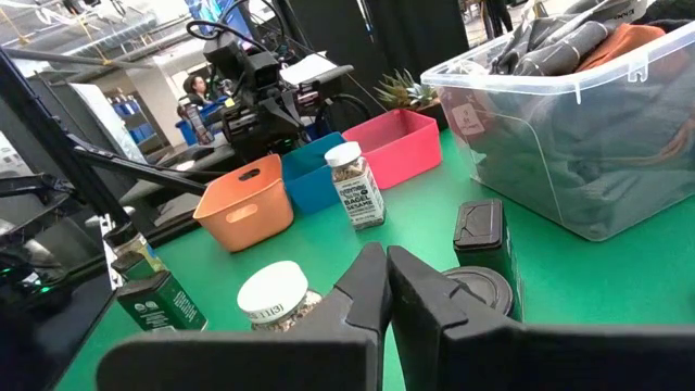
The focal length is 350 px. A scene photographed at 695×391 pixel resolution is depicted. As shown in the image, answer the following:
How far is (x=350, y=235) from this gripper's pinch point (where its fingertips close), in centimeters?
35.7

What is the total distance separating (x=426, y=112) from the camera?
2.127 feet

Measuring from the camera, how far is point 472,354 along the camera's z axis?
0.049 m

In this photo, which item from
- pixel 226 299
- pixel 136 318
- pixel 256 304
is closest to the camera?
pixel 256 304

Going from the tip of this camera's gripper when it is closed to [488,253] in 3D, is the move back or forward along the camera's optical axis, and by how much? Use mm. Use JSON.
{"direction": "forward", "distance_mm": 116}

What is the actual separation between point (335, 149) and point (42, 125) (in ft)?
1.725

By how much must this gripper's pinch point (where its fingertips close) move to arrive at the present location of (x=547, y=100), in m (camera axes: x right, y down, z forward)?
(0.129, -0.088, 0.140)

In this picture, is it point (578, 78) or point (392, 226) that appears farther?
point (392, 226)

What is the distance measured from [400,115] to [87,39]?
447.7 centimetres

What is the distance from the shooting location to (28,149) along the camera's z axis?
709 mm

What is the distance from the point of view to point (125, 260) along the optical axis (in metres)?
0.456

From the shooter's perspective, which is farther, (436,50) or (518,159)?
(436,50)

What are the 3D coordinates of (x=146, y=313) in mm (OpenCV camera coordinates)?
(-221, 124, 376)

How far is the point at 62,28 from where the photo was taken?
363.9 cm

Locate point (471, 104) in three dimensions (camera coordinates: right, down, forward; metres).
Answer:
(0.124, -0.096, 0.362)

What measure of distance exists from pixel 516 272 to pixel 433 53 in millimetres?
2176

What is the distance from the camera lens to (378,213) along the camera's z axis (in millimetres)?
457

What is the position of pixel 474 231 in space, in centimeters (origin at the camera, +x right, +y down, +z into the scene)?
(8.2, 2.3, 23.5)

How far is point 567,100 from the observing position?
0.239 m

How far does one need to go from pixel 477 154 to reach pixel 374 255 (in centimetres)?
35.9

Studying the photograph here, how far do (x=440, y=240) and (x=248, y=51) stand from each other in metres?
0.466

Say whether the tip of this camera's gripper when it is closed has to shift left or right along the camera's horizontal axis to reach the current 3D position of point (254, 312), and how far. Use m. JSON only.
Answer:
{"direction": "left", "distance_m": 0.069}

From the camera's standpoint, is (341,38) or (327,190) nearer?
(327,190)

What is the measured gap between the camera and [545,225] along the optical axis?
340 millimetres

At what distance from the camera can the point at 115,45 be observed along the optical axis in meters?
3.790

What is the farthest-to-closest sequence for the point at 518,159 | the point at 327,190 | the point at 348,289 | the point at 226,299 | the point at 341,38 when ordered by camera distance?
1. the point at 341,38
2. the point at 327,190
3. the point at 226,299
4. the point at 518,159
5. the point at 348,289

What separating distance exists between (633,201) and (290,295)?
0.281 m
